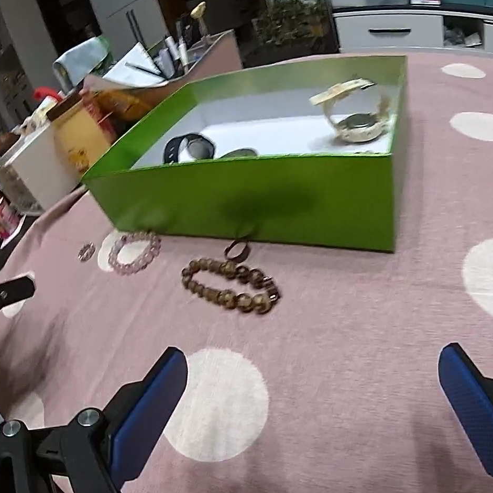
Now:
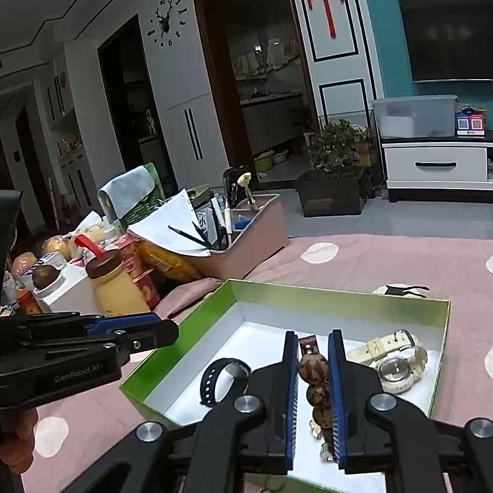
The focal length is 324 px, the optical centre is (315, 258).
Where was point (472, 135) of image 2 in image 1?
[426, 4]
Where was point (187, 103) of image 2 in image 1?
[129, 6]
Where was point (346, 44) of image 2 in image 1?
out of view
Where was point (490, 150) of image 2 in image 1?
[446, 19]
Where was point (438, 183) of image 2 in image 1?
[392, 49]
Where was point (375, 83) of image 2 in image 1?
out of view
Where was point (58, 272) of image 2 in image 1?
[18, 137]
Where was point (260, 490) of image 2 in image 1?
[231, 243]
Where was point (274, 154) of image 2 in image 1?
hidden
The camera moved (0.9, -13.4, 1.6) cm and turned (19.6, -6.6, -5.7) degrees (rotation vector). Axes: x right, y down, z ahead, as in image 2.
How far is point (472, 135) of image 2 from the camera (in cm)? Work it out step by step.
Same point in image 1: (426, 4)
Lens distortion: too large to triangulate
Depth ~ 156.1 cm
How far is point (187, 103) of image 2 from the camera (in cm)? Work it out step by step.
Same point in image 1: (129, 6)
Lens distortion: too large to triangulate
Depth ~ 252.7 cm
